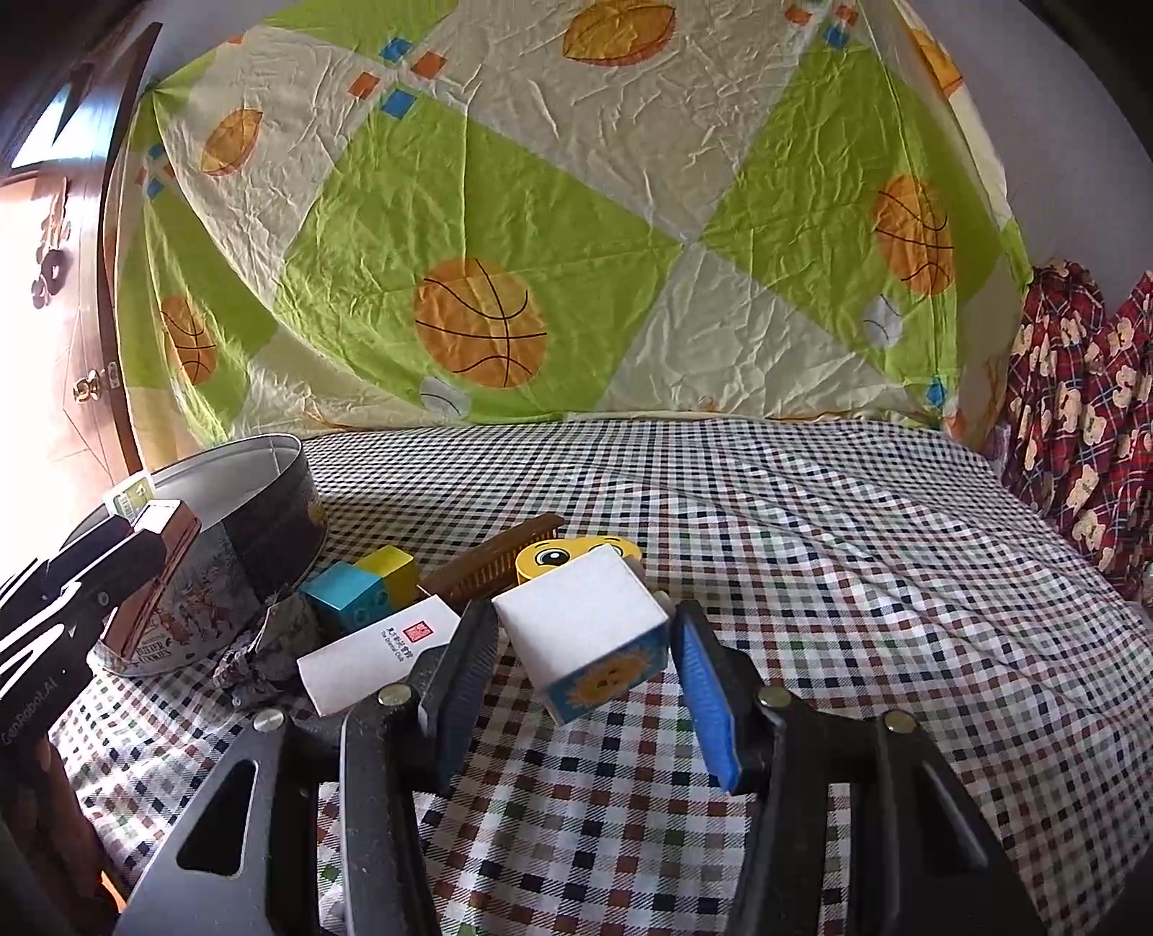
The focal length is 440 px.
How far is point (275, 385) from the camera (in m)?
0.516
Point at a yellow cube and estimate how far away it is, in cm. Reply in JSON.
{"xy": [390, 564], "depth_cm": 22.7}
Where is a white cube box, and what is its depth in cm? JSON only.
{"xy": [586, 631], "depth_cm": 10.7}
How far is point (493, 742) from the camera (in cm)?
15.2
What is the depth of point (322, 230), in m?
0.405
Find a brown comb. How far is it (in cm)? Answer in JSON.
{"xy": [486, 570], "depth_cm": 23.1}
